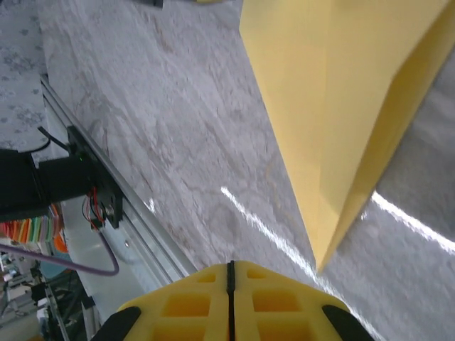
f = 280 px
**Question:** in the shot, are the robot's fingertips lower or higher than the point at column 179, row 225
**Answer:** lower

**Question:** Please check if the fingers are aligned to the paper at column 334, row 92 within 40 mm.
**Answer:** nope

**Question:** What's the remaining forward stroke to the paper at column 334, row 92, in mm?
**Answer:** 46 mm

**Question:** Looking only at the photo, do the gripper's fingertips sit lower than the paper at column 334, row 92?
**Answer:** yep

